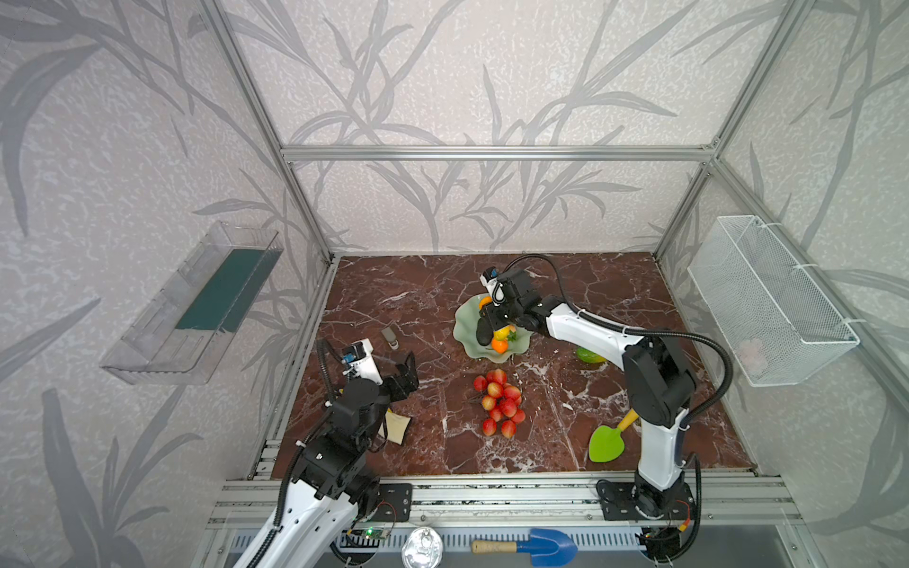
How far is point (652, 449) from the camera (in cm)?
60.5
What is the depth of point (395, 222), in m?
1.175
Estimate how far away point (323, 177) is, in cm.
103.7
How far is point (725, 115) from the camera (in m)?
0.909
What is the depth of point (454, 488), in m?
0.786
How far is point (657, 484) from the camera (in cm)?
63.3
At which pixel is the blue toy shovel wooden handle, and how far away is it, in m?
(545, 548), 0.706 m
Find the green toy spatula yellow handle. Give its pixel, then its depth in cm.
(606, 444), 83.4 cm
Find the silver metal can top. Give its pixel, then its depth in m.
(422, 546), 0.661 m
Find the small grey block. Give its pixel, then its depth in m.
(390, 336), 0.986 m
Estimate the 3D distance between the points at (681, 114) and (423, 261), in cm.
86.7
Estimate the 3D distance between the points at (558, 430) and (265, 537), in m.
0.624
